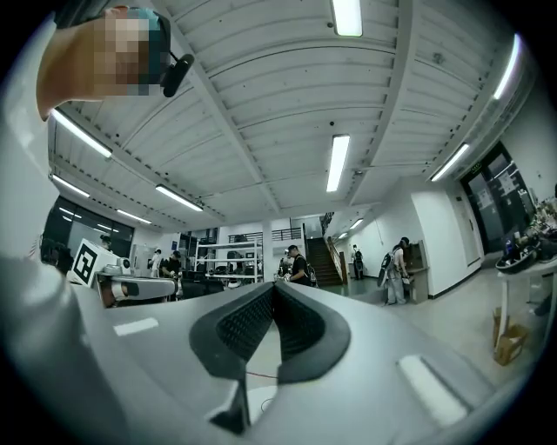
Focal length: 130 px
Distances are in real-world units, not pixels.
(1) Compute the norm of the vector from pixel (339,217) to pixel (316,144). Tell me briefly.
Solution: They're about 3.57 meters apart.
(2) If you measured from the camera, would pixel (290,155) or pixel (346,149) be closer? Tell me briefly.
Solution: Going with pixel (346,149).
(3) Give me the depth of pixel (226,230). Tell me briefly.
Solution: Approximately 5.99 meters.
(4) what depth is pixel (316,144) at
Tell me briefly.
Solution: About 1.91 meters.
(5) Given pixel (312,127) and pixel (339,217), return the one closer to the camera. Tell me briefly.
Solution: Looks like pixel (312,127).
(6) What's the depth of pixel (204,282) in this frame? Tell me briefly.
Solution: Somewhere near 2.28 meters.
